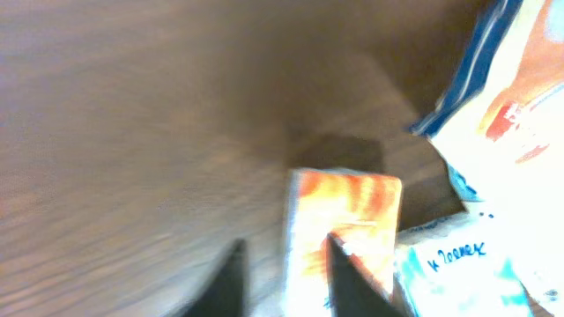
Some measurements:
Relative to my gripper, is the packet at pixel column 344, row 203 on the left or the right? right
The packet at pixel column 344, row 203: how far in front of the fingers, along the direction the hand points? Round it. about 0.05 meters
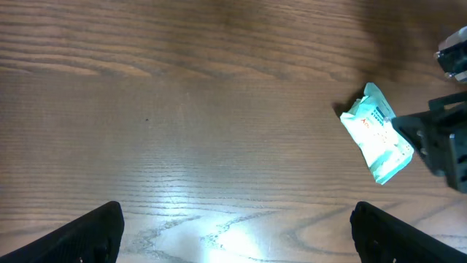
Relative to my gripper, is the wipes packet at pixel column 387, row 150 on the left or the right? right
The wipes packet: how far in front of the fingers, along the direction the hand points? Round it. about 0.22 meters
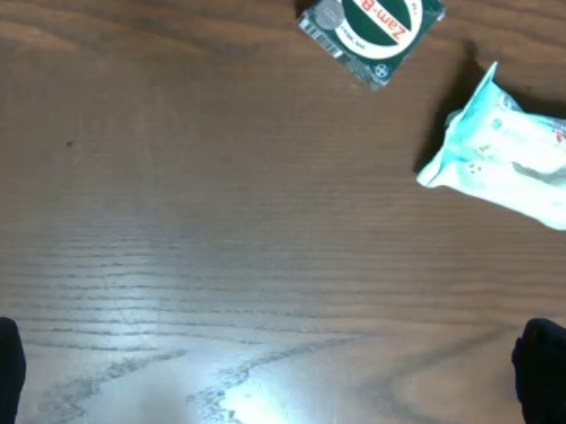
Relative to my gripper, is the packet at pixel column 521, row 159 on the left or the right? right
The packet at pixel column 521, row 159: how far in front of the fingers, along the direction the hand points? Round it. about 0.21 meters
